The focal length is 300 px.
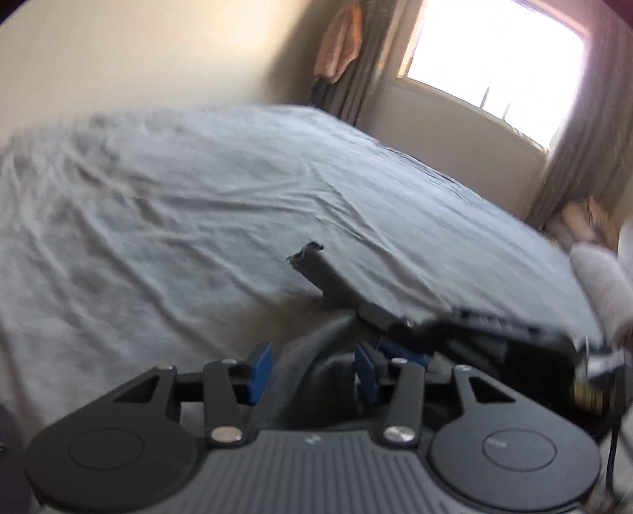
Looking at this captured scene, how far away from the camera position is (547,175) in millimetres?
1480

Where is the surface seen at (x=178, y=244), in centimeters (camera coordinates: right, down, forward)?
(-12.0, -3.1, 24.5)

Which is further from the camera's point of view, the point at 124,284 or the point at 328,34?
the point at 328,34

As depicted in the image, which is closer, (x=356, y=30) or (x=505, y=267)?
(x=505, y=267)

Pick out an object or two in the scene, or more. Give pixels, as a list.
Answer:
- window [495,59]

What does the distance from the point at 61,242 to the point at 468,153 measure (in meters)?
2.31

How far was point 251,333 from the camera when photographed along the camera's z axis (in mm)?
197

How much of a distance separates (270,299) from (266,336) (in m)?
0.04

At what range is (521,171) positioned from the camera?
1660 millimetres

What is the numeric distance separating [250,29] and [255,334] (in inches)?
75.27

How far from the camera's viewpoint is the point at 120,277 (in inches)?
7.60

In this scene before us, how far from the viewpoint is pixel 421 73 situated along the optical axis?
1.82 m

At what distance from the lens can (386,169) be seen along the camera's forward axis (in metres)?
0.77

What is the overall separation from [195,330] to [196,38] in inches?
64.97

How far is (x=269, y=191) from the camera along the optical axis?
0.39 meters

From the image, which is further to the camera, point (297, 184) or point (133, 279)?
point (297, 184)

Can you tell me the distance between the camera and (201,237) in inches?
10.32

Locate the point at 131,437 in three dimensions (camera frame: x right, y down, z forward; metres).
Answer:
(-0.042, 0.037, 0.052)
